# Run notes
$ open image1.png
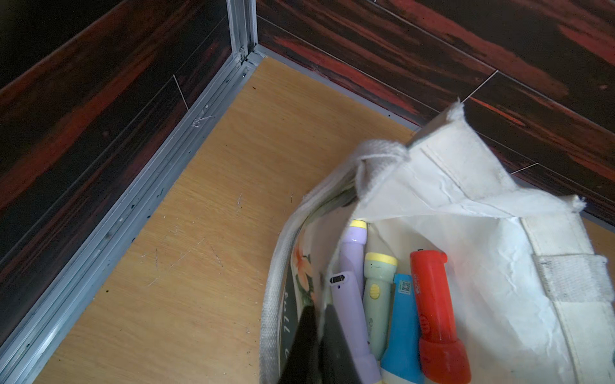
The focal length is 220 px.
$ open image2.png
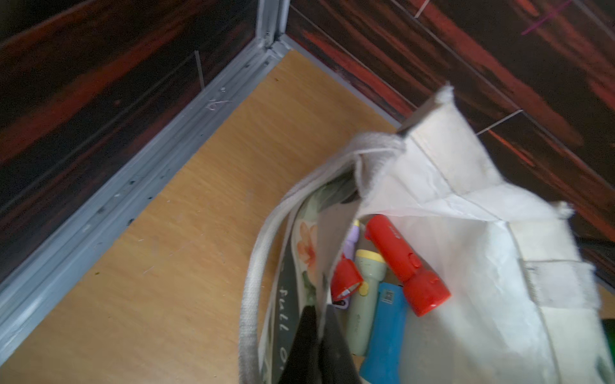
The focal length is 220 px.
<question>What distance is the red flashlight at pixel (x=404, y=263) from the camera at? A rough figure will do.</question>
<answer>26 cm</answer>
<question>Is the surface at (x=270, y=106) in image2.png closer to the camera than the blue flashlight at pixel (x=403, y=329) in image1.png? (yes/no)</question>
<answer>no</answer>
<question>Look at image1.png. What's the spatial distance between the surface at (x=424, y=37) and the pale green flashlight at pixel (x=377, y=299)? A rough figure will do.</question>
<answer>38 cm</answer>
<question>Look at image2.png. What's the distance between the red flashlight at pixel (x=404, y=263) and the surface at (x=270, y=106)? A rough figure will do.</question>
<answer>32 cm</answer>
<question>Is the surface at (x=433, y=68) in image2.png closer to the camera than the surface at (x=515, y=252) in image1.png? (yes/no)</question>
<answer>no</answer>
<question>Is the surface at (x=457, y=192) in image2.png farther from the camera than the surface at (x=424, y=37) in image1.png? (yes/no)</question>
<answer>no</answer>
